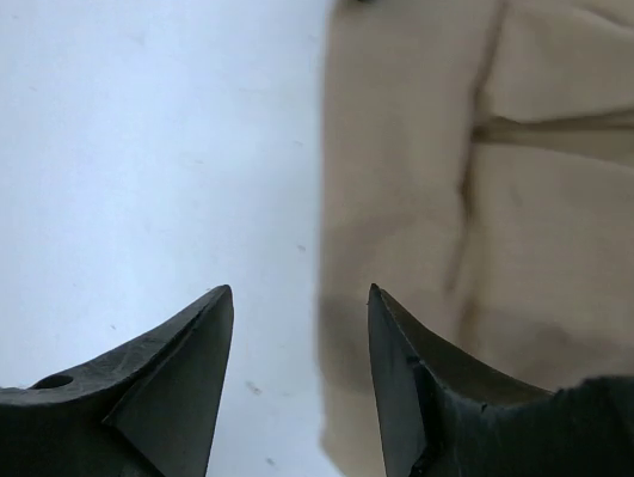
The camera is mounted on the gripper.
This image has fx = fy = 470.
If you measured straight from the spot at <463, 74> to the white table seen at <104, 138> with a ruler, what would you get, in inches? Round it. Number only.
9
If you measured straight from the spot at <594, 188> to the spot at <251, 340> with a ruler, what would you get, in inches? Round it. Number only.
7
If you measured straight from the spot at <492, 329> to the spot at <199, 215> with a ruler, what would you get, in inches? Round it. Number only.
6
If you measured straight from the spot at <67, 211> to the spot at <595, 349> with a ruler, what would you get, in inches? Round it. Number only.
13
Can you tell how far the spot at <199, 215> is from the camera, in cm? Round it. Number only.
26
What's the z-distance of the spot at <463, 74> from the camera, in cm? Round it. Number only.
18
